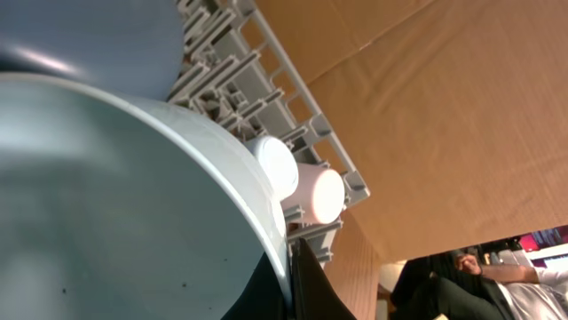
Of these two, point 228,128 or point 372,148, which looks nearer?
point 228,128

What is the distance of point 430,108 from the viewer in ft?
1.47

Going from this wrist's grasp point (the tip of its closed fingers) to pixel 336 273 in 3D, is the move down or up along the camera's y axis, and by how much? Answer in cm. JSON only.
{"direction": "down", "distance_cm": 14.6}

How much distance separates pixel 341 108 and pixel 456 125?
0.592ft

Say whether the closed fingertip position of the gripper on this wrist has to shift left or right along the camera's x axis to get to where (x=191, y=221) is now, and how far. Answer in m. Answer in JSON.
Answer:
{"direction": "left", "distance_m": 0.043}

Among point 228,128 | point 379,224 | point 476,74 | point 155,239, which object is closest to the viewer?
point 155,239

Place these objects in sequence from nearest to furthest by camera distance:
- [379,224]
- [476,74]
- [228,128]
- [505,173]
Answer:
[228,128], [476,74], [505,173], [379,224]

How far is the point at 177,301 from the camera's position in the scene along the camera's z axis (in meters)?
0.14

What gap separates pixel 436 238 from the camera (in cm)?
54.2

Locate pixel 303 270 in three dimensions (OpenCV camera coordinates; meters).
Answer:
(0.006, 0.028, 0.072)

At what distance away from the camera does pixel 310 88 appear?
50.3 cm

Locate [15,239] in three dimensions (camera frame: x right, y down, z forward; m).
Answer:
(-0.112, 0.034, 0.121)

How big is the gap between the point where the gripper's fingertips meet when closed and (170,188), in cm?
6.6

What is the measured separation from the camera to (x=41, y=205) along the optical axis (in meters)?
0.12

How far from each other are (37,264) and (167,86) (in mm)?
130

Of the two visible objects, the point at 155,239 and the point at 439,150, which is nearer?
the point at 155,239

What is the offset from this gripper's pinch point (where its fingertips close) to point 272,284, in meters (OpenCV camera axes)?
(-0.002, -0.005, -0.027)

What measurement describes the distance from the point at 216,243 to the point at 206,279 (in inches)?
0.82

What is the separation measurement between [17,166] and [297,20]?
0.44 m

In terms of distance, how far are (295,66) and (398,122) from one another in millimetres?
196

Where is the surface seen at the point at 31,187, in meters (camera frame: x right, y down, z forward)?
(-0.106, 0.012, 0.121)

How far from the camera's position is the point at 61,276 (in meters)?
0.13

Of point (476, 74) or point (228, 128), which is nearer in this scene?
point (228, 128)

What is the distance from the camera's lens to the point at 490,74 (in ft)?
1.31

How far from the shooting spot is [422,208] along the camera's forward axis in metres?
0.53

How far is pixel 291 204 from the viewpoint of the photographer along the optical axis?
28.7 cm

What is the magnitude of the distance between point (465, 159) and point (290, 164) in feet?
1.15
